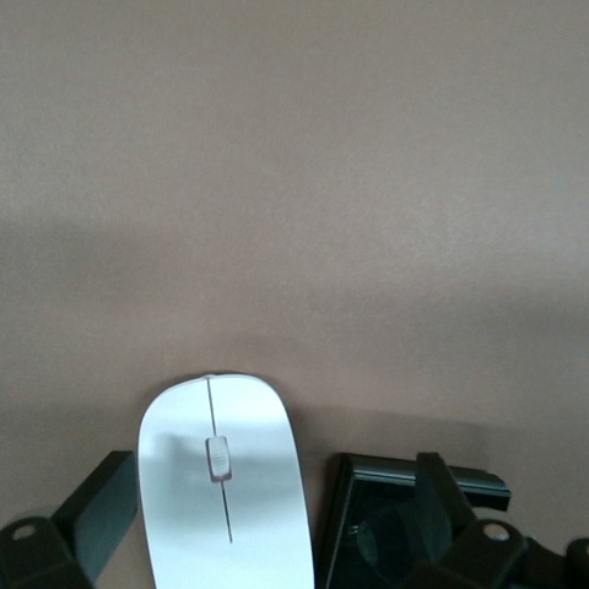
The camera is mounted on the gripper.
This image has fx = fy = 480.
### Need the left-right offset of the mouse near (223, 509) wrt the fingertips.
1.8 cm left

